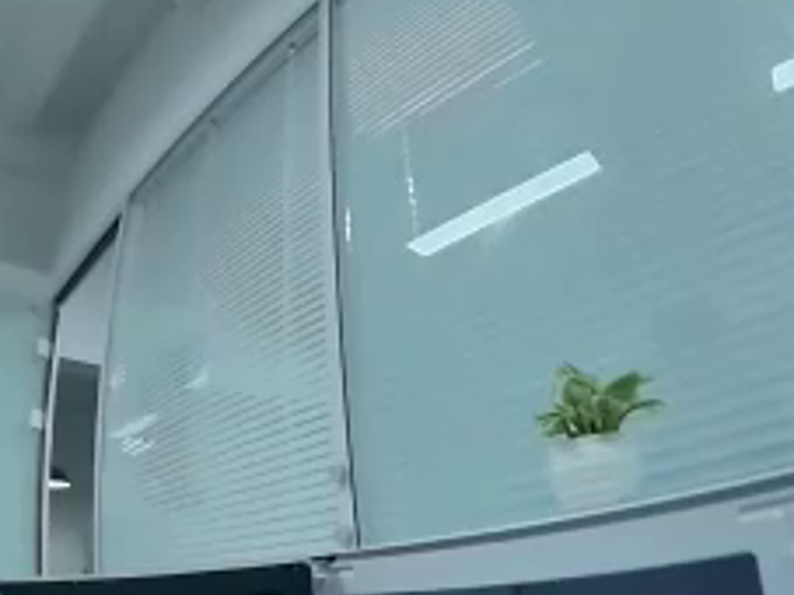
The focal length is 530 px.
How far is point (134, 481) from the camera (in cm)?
125.7
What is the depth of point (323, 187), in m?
0.967
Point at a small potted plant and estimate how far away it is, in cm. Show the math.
Location: (585, 453)
Edges: (545, 434), (635, 444)
Apparent size = √((635 - 545)² + (444 - 434)²) = 91 px
Actual size ≈ 5.5 cm
Distance from the camera = focal length × actual size / apparent size = 530 × 5.5 / 91 = 32.0 cm
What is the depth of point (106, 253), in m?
1.906
